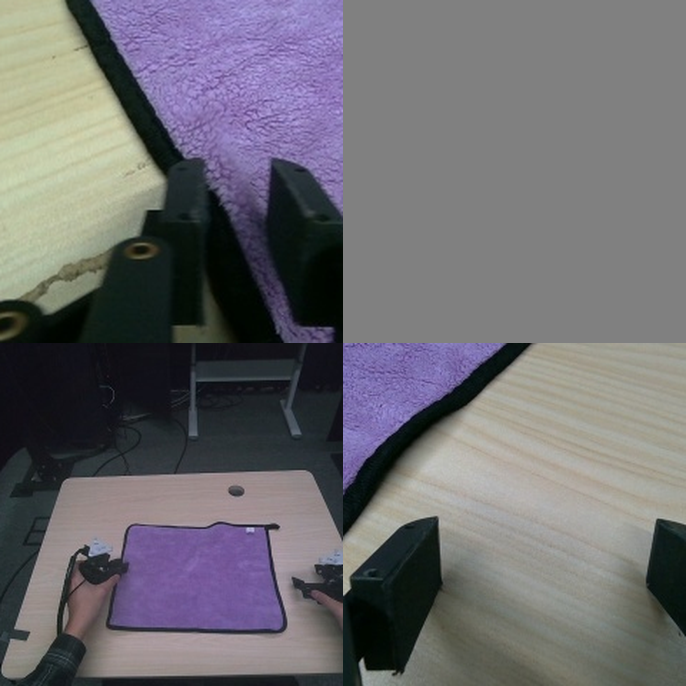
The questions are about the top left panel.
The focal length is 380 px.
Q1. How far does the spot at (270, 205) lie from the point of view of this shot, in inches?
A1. 3.6 inches

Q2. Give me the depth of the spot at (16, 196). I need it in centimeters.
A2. 11.8 centimeters

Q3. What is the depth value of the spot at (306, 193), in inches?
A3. 3.1 inches

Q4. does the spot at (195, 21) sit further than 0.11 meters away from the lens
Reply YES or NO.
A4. YES

